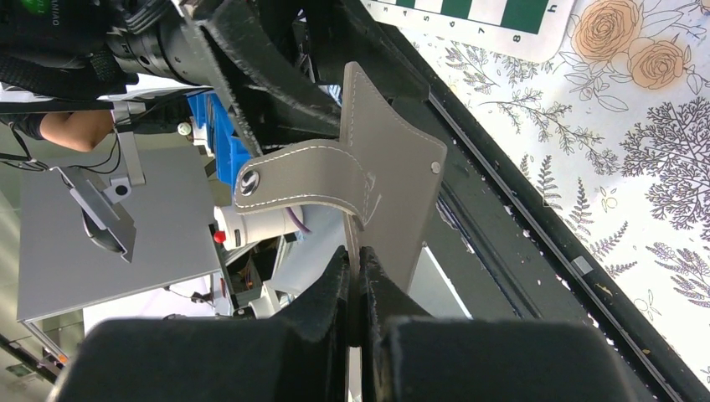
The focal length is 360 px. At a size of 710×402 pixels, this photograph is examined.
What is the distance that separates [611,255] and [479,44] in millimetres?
202

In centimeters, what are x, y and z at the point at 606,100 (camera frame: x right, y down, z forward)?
(16.8, -7.1, 24.3)

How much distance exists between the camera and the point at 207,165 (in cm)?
274.0

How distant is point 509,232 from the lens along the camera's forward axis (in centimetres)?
33.1

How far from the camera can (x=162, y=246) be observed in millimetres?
2299

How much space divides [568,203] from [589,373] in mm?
288

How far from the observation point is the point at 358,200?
5.27 inches

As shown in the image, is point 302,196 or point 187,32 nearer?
point 302,196

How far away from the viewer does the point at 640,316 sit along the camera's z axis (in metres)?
0.253

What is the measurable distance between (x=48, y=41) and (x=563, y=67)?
1.015 feet

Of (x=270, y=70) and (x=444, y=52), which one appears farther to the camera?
(x=444, y=52)

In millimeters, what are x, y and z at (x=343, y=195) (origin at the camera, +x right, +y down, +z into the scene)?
(-5, -3, 123)

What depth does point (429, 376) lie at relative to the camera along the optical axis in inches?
1.20

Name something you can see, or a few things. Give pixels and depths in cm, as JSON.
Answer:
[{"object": "strap", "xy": [293, 181], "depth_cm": 11.7}]

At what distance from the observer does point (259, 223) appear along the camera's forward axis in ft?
2.339

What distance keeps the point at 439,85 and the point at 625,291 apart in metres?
0.244

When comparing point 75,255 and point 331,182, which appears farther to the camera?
point 75,255

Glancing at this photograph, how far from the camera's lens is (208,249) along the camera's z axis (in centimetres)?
237.0
